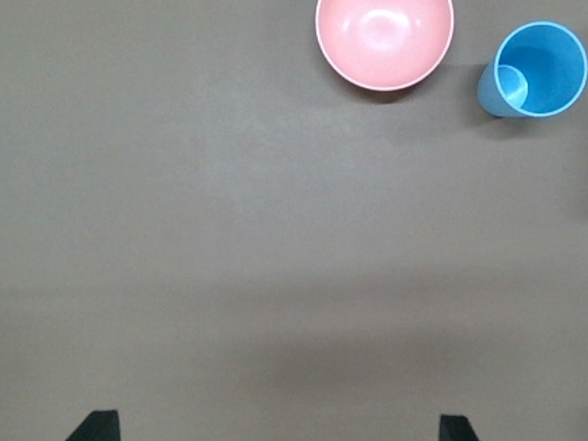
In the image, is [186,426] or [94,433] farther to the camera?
[186,426]

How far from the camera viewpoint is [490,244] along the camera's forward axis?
23.08 inches

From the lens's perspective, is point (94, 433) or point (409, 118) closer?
point (94, 433)

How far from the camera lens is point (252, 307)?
605 millimetres

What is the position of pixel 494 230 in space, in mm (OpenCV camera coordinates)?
(221, 11, 585)

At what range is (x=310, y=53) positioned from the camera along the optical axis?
0.59 m

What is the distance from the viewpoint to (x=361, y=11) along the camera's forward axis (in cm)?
56.5

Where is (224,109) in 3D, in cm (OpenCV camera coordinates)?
(-7.4, -12.0, 59.5)

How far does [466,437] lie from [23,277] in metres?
0.60

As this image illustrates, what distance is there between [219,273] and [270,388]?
0.466 feet

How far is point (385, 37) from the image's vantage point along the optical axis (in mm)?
569

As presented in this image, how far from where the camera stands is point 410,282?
1.947 feet

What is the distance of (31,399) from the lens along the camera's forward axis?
626mm

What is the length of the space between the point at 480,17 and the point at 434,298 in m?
0.31

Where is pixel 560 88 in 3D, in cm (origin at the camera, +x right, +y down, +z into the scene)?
(25.7, -12.7, 50.8)

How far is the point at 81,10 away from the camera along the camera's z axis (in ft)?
1.96

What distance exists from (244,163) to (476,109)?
259mm

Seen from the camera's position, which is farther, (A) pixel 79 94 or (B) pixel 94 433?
(A) pixel 79 94

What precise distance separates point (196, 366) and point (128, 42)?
0.36 meters

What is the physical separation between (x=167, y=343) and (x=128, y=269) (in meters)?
0.09

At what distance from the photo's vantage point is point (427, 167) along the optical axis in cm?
58.6
